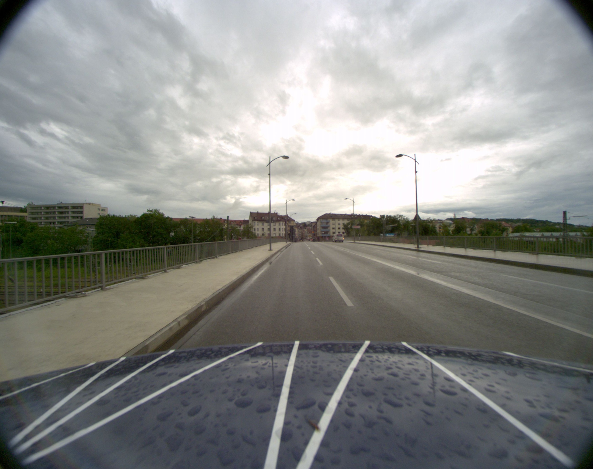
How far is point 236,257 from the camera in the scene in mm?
14121

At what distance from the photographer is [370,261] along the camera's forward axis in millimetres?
11634

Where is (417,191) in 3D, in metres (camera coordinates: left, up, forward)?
(-10.81, 4.08, 18.83)

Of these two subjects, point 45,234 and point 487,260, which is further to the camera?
point 45,234

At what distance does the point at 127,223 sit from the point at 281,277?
308ft

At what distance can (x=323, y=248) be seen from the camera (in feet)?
74.6

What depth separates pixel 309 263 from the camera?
11.8 m

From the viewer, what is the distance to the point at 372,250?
19.5 metres

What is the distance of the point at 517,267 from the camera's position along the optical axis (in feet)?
31.6

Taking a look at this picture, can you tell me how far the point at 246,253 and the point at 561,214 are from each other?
7012 cm

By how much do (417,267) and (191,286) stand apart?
9.58 meters

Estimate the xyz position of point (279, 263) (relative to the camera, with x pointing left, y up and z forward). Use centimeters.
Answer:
(106, -157, 1216)

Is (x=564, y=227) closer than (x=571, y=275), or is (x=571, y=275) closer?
(x=571, y=275)

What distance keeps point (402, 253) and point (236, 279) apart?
532 inches

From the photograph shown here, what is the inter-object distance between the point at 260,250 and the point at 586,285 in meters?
18.3

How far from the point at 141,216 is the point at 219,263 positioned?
3490 inches

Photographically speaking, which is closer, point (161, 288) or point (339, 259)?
point (161, 288)

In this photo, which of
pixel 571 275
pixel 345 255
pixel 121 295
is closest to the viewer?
pixel 121 295

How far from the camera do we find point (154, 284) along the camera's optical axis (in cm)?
653

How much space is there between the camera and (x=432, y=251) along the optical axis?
1652 cm

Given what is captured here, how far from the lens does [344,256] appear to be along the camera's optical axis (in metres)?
14.5

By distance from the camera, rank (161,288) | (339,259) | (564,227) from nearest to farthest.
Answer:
(161,288), (339,259), (564,227)

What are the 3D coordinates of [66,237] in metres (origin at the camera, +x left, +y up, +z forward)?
(78.87, -0.20, 71.18)
